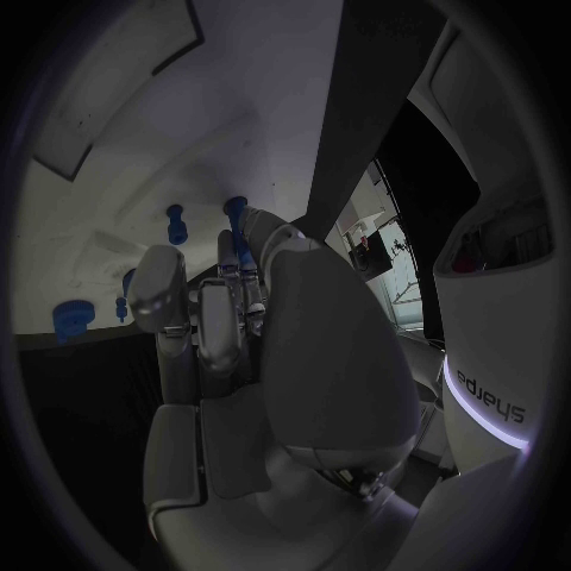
<question>From the camera, how far is the point at x=352, y=171?
1) 0.176 m
2) 0.688 m
3) 0.347 m</question>
<answer>1) 0.176 m</answer>
<question>From the camera, how far is the point at x=159, y=214?
1) 0.041 m
2) 0.090 m
3) 0.429 m
4) 0.196 m</question>
<answer>2) 0.090 m</answer>
<question>From the camera, how far is the point at x=223, y=143?
1) 0.322 m
2) 0.153 m
3) 0.073 m</question>
<answer>3) 0.073 m</answer>
<question>From the camera, how far is the point at x=375, y=248?
1) 1.424 m
2) 2.891 m</question>
<answer>1) 1.424 m</answer>
<question>From the camera, how far is the point at x=183, y=173?
1) 0.075 m
2) 0.266 m
3) 0.141 m</question>
<answer>1) 0.075 m</answer>
<question>From the camera, how far is the point at x=169, y=152?
1) 0.060 m
2) 0.109 m</question>
<answer>1) 0.060 m</answer>
<question>The point at x=342, y=149 closer than 0.057 m to the lens?
1) No
2) Yes</question>
<answer>1) No</answer>
